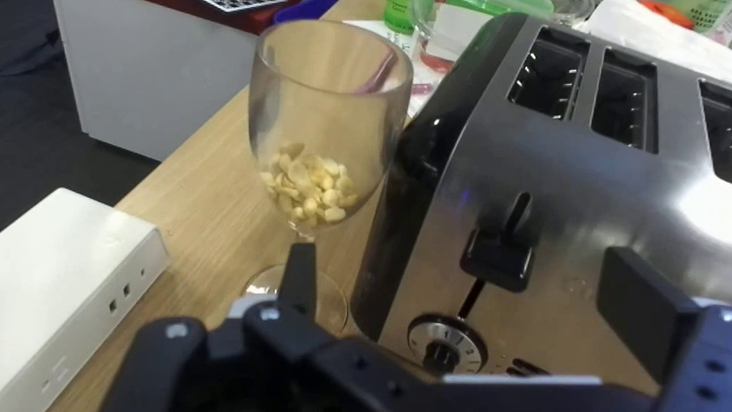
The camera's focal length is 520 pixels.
- foreground pick, the spot at (417, 36) vs the spot at (420, 187): The spot at (420, 187).
- range to the spot at (525, 68): 0.356 meters.
- camera-to-spot at (614, 150) distance: 0.278 meters.
- nearer the camera, the spot at (522, 270) or the spot at (301, 293): The spot at (301, 293).
- the spot at (33, 6) depth from viewpoint: 2.245 meters.
- 3D dist the spot at (614, 150) to the spot at (417, 36): 0.448 meters.
